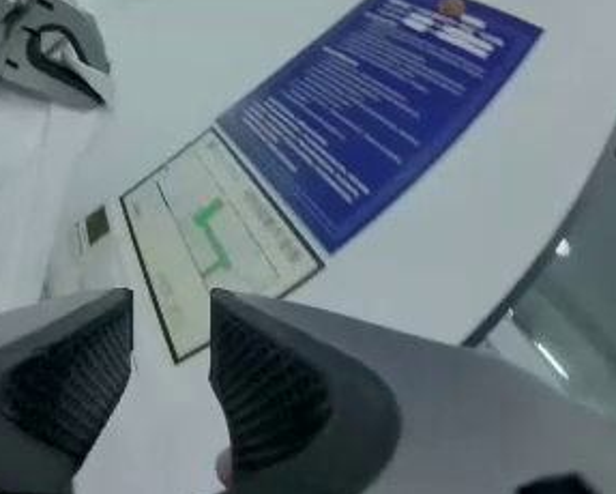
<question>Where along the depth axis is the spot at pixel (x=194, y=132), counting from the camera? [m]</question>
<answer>0.508 metres.</answer>
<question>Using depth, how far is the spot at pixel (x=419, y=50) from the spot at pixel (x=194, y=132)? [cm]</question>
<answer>38.6 centimetres.</answer>
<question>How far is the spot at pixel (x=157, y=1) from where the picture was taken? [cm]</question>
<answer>78.5 centimetres.</answer>
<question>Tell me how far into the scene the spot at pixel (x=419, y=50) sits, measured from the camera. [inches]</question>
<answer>18.1 inches.</answer>
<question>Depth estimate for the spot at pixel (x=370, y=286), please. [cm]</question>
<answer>38.4 centimetres.</answer>
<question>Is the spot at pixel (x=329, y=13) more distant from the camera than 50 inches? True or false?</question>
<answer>False.</answer>
